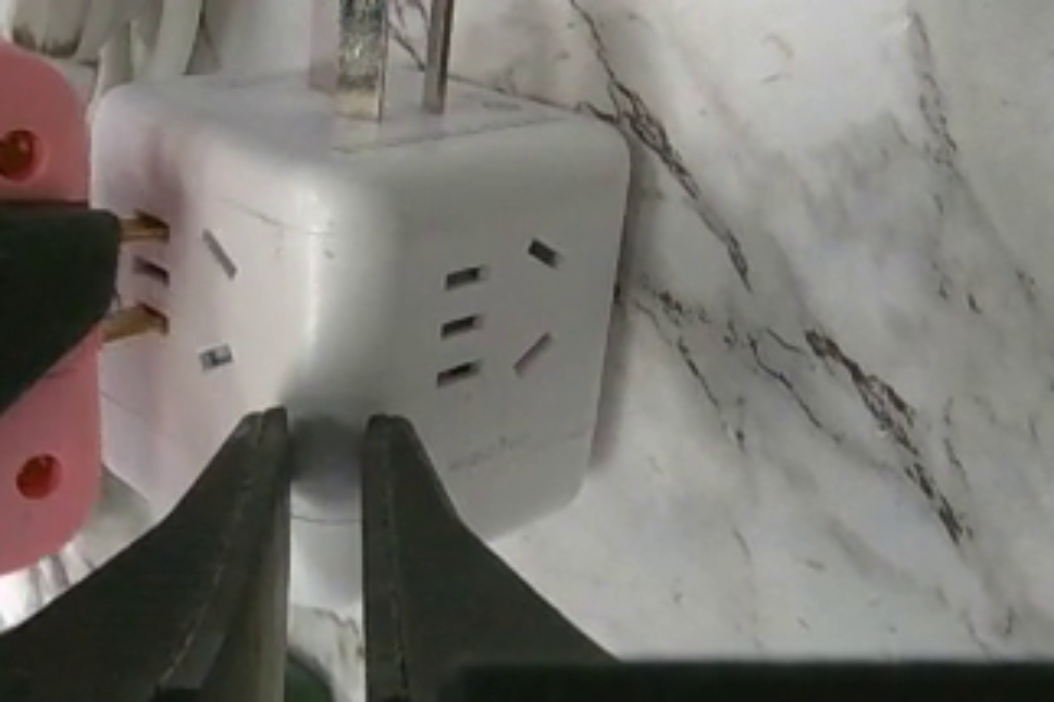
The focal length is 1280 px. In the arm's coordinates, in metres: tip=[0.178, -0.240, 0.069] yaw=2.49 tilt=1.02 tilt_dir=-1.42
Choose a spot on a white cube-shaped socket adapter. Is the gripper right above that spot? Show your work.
White cube-shaped socket adapter: at (412, 266)
Spot straight below the gripper: (501, 394)
Offset right in the image: about 0.004 m
Offset up in the image: about 0.021 m
Image right, in the arm's axes = (cos(yaw), sin(yaw)) = (cos(2.49), sin(2.49)) = (-0.795, 0.606)
Image up, in the arm's axes = (-sin(yaw), cos(yaw)) = (-0.606, -0.795)
Move = offset right * image right + offset up * image up = 0.004 * (-0.795, 0.606) + 0.021 * (-0.606, -0.795) = (-0.016, -0.014) m
Target = tip + move = (0.178, -0.240) + (-0.016, -0.014) = (0.162, -0.254) m
Length of the move = sqrt((-0.016)^2 + (-0.014)^2) = 0.021 m
Lined up (within 0.02 m)? 0.021 >= 0.02, so no
